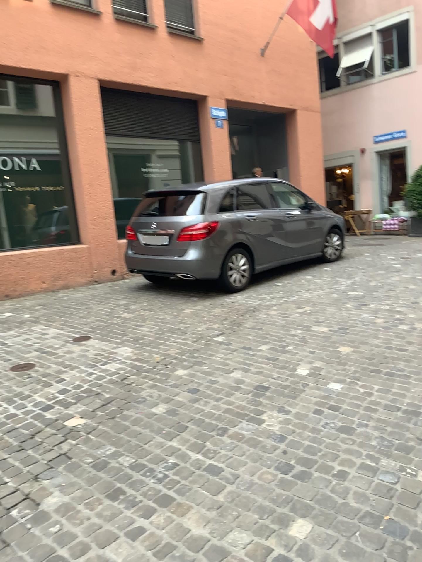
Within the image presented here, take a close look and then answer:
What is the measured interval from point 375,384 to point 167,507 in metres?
1.75

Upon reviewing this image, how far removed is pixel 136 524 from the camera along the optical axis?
6.66 ft

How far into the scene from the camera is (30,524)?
206cm

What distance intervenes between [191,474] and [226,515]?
0.35 meters

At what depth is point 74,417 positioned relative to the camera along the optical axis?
2984 millimetres

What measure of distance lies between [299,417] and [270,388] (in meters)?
0.44

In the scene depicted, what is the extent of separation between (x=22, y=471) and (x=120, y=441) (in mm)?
533

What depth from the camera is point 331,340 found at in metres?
4.15

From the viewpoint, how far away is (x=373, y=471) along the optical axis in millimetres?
2273

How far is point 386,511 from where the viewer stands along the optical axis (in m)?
2.01

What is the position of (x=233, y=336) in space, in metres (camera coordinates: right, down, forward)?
(0.22, 0.58, 4.47)

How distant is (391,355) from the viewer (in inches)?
146

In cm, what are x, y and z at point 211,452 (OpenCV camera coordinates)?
(1, 96, 253)

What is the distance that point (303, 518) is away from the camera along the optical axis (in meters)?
2.00

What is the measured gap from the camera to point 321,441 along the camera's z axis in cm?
256

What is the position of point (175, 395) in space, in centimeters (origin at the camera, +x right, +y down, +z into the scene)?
(-24, 84, 324)
